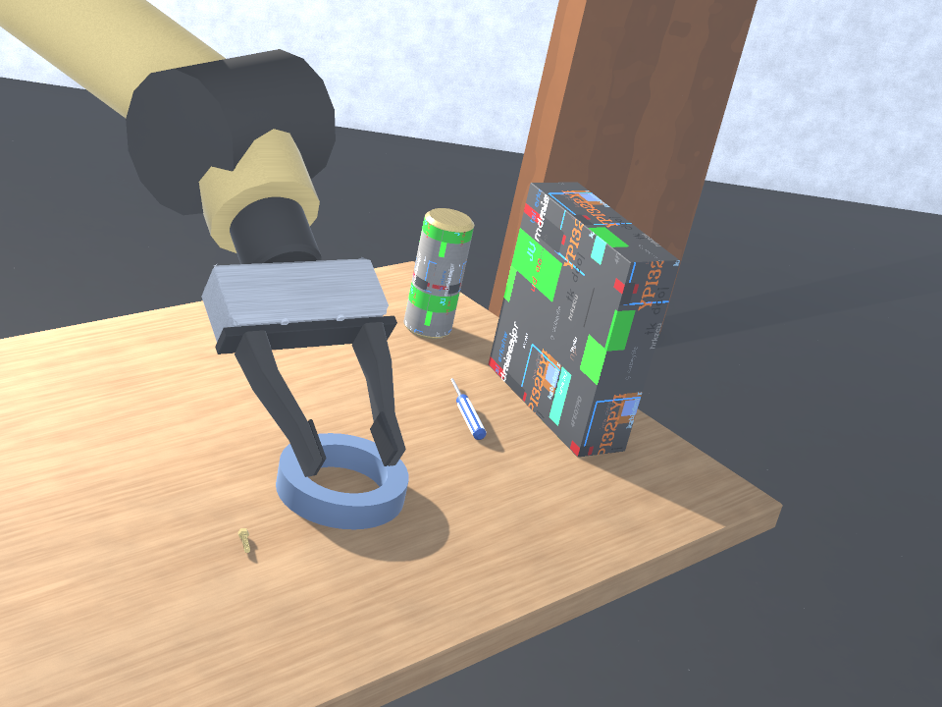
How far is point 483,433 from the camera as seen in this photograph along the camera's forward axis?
1381 mm

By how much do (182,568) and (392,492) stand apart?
0.20 m

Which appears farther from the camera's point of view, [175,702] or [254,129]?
[175,702]

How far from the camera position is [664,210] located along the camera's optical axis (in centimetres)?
338.0

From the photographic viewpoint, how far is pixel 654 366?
3460 mm

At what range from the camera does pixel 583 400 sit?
1.38 m

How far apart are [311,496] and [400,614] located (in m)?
0.14

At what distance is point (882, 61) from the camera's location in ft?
15.22

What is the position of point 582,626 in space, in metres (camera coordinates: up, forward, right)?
(-0.475, 2.505, 0.193)

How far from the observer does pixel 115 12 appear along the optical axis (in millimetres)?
848

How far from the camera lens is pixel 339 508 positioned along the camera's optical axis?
120.4cm

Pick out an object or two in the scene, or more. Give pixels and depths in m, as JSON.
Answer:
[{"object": "can", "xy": [439, 273], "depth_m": 1.514}, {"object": "box", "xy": [581, 316], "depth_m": 1.372}]

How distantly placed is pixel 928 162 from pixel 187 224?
2565 millimetres

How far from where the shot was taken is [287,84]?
2.833ft

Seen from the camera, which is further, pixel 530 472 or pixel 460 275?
pixel 460 275

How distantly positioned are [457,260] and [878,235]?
3.39 metres

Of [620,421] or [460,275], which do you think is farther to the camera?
[460,275]

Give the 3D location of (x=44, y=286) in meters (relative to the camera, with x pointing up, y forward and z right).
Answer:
(0.149, 3.207, -0.948)
